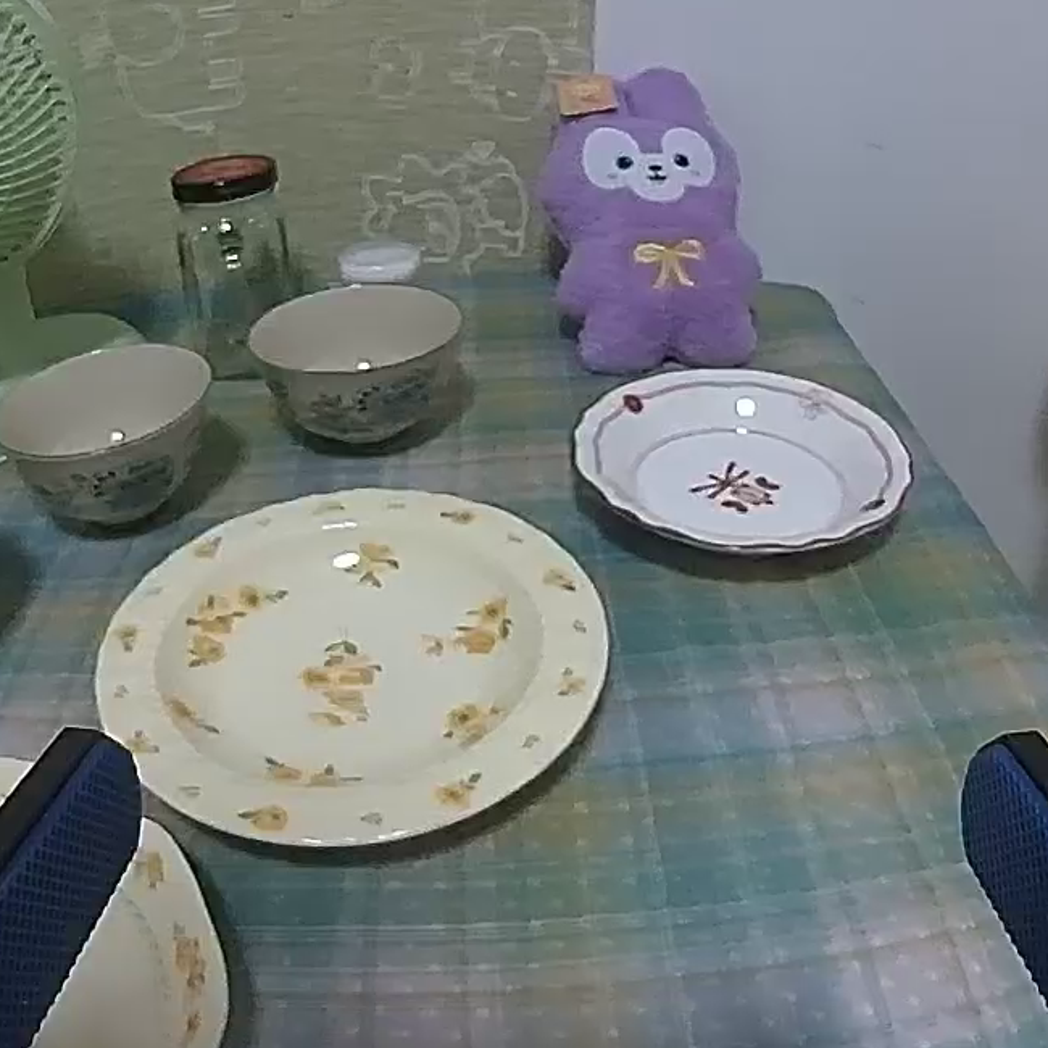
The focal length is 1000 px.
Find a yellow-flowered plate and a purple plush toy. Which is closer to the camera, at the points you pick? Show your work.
Yellow-flowered plate: at (336, 671), depth ≈ 41.0 cm
Purple plush toy: at (658, 278), depth ≈ 62.9 cm
Compare the depths: 41.0 < 62.9
Closer: yellow-flowered plate
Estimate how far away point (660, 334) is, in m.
0.641
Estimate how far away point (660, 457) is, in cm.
54.9
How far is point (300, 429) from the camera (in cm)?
59.9
